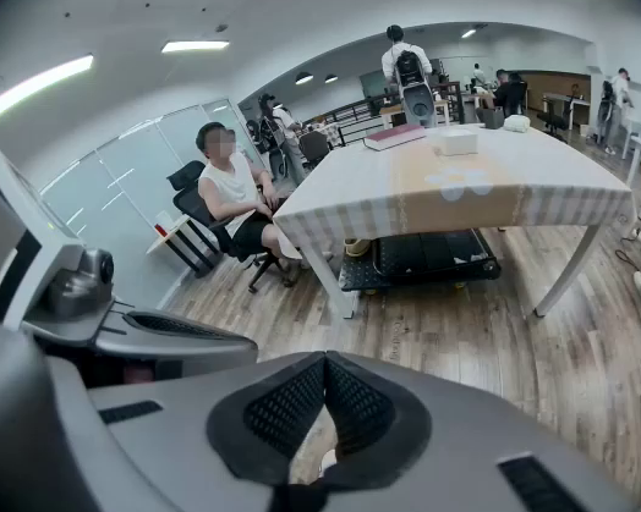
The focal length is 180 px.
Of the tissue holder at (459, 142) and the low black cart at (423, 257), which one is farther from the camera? The low black cart, it's more distant.
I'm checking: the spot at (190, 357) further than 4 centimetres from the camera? yes
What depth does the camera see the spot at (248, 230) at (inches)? Around 47.1 inches.
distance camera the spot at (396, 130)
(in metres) Its depth is about 0.771 metres.
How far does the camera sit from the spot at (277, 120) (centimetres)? The depth is 196.0 centimetres.
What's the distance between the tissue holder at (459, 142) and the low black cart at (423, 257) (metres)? Just about 0.619 metres.
